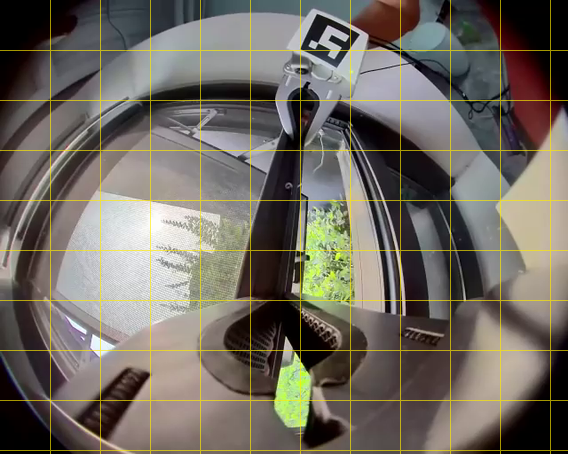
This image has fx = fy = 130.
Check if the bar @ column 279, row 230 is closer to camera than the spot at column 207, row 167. yes
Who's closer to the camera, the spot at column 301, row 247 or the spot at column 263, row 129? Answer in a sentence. I'd say the spot at column 263, row 129.
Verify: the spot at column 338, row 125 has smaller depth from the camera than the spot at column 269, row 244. no
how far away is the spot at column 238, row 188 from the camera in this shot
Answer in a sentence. The camera is 49.9cm from the spot at column 238, row 188.
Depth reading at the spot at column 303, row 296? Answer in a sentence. It's roughly 10.0cm from the lens.
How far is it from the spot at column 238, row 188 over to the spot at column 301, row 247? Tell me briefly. About 33.8cm, straight-line.
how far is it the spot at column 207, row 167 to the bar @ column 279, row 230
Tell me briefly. Somewhere around 49.3cm.
